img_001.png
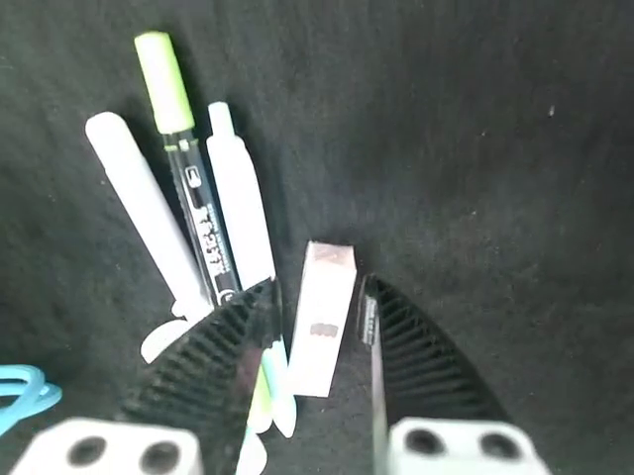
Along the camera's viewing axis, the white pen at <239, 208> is 14 centimetres out.
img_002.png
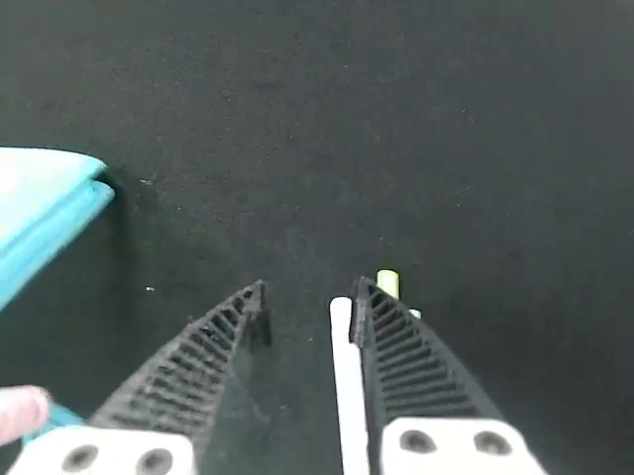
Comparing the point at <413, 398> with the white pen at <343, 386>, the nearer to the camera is the point at <413, 398>.
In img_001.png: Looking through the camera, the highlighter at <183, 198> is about 14 centimetres away.
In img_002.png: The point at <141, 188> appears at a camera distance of 25 centimetres.
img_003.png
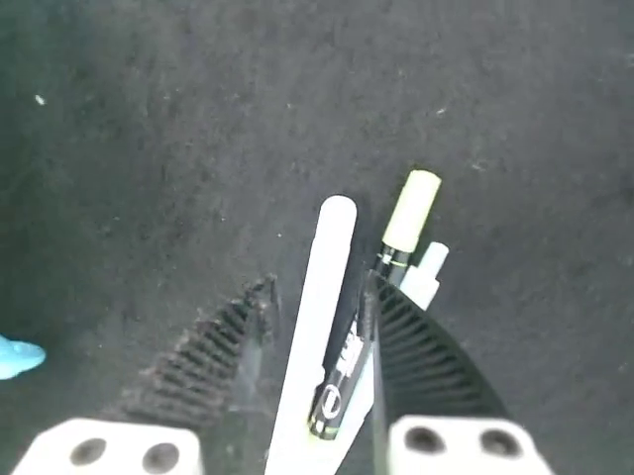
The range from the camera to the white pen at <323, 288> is 14 centimetres.
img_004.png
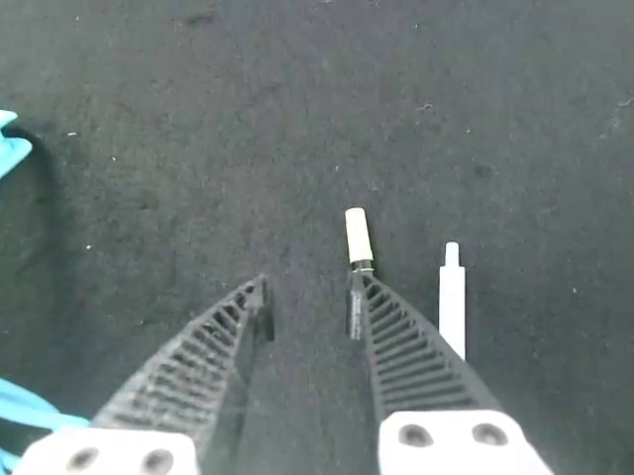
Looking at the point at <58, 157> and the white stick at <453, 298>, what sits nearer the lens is the white stick at <453, 298>.
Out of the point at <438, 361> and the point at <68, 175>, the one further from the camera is the point at <68, 175>.
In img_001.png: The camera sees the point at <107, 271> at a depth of 17 centimetres.
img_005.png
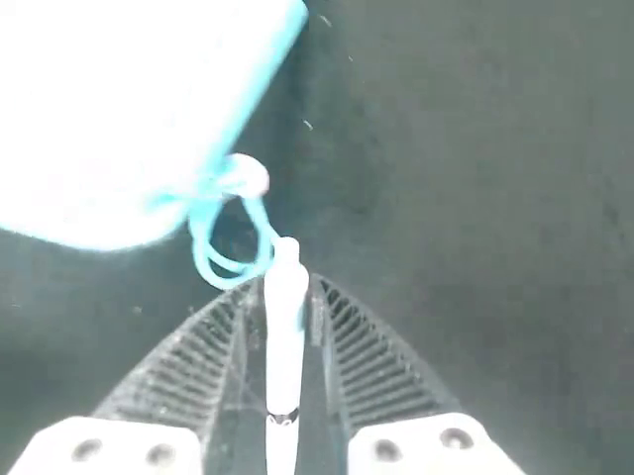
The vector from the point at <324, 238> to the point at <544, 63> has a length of 17 centimetres.
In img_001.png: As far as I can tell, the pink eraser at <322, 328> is 16 centimetres from the camera.
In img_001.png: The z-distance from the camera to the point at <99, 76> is 13 centimetres.
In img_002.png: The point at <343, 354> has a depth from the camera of 22 centimetres.
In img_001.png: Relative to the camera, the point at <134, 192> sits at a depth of 13 centimetres.
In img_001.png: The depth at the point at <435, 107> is 13 centimetres.
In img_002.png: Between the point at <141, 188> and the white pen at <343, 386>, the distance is 15 centimetres.
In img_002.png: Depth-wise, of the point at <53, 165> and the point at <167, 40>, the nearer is the point at <53, 165>.
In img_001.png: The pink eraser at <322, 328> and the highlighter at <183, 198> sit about 6 centimetres from each other.
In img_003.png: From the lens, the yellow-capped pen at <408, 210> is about 14 centimetres away.
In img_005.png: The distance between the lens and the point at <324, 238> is 26 centimetres.
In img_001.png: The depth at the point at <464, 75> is 12 centimetres.
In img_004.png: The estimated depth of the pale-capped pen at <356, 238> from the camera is 21 centimetres.
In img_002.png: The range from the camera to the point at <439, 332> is 22 centimetres.
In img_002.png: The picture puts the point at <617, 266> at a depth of 23 centimetres.
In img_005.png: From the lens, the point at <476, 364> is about 26 centimetres away.
